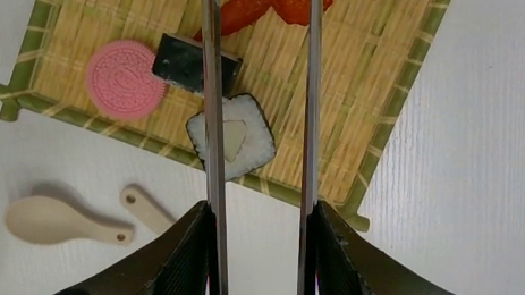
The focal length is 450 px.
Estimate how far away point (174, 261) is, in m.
0.091
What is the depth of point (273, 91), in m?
0.258
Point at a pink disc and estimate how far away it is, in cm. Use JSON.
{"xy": [125, 90], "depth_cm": 24.9}
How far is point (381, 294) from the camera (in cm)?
7.4
